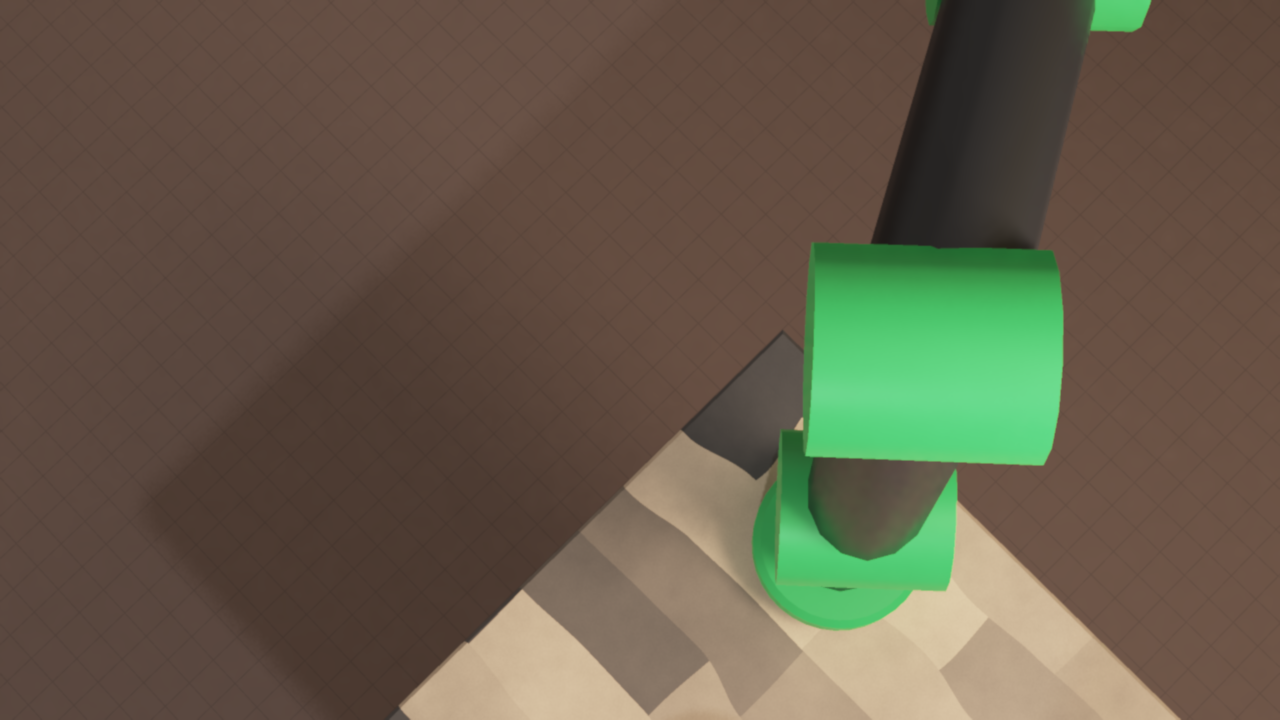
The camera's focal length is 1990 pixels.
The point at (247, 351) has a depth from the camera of 180 cm.
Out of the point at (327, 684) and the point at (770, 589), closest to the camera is the point at (770, 589).
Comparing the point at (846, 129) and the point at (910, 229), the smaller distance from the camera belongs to the point at (910, 229).
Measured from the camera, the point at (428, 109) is 184 cm away.
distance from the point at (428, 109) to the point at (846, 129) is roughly 38 cm
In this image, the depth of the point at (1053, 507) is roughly 175 cm.
